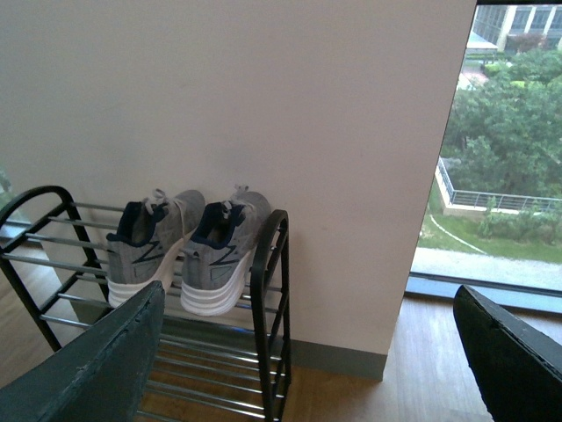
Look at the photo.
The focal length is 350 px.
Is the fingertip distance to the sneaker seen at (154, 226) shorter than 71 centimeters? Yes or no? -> yes
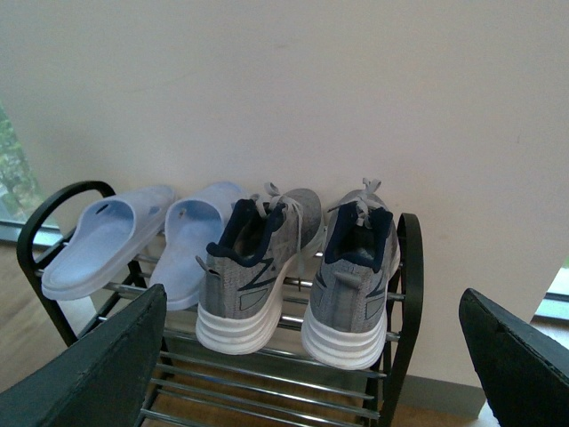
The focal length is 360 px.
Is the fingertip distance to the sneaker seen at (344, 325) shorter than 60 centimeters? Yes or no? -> yes
